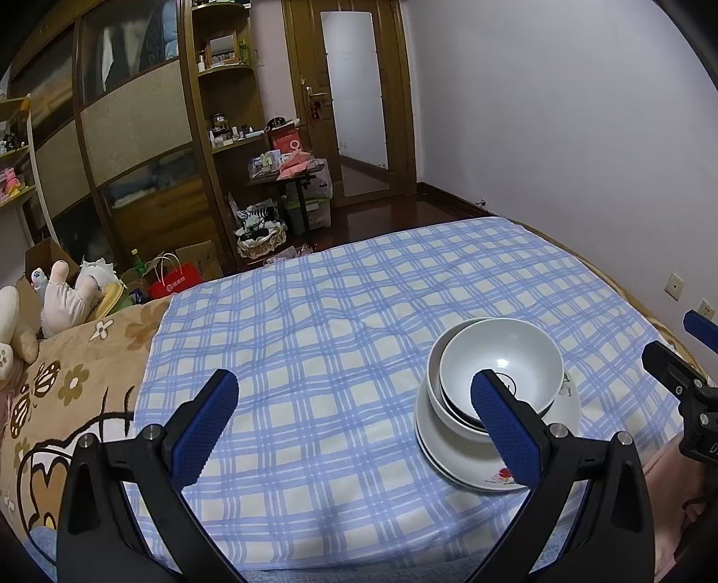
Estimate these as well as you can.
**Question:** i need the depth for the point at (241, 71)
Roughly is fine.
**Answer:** 1.02 m.

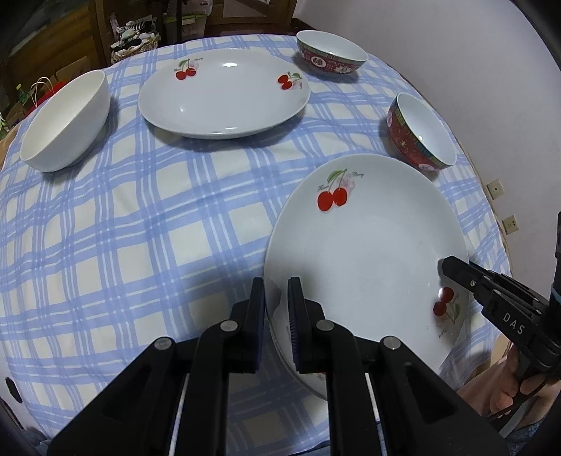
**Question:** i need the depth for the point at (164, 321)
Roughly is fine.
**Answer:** 0.13 m.

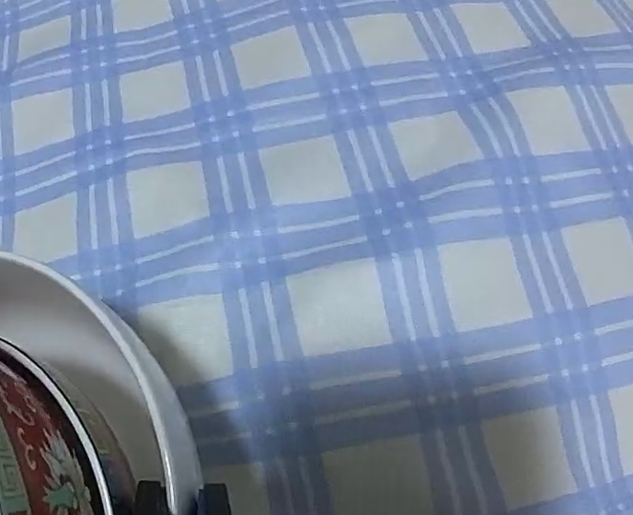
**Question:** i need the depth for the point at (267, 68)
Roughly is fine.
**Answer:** 0.22 m.

